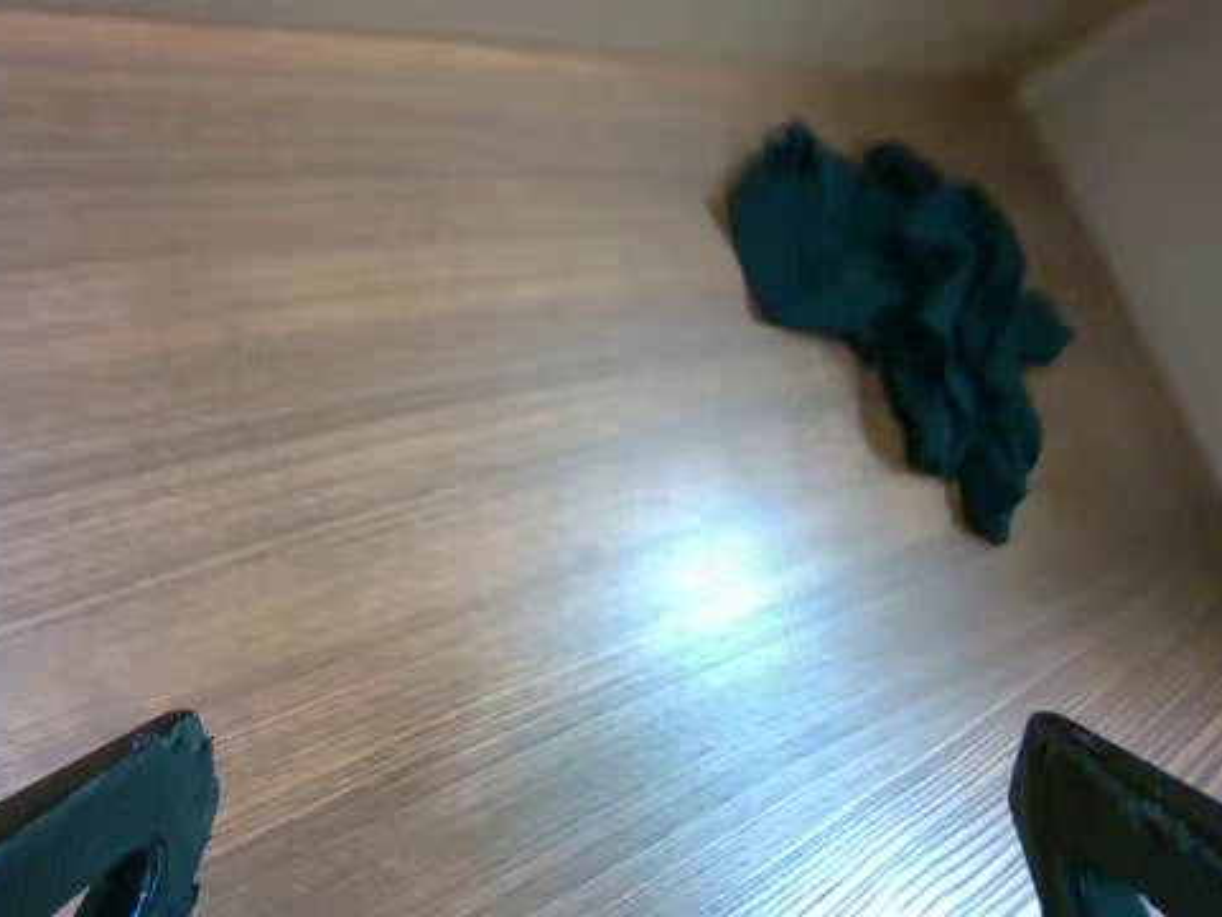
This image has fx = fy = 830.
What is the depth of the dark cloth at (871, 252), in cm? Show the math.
True size ≈ 28.6 cm
Opposite edges: (767, 147), (1041, 424)
Size in pixels = √((1041 − 767)² + (424 − 147)²) = 390 px
Depth = focal length × true size ÷ size in pixels = 830 × 28.6 ÷ 390 = 60.9 cm
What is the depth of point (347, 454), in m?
0.384
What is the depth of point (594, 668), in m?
0.408
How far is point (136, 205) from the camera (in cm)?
37.5
